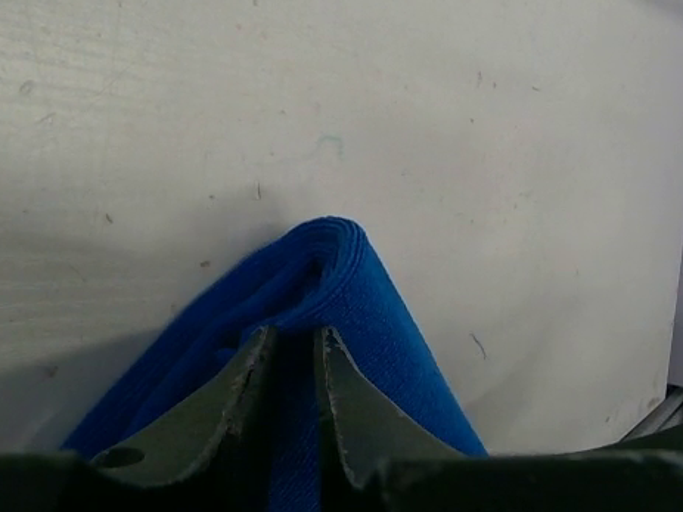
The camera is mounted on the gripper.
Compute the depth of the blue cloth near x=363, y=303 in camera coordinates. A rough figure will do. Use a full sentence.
The z-distance from the camera to the blue cloth near x=363, y=303 is 6 inches.

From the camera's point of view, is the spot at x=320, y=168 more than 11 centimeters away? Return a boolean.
True

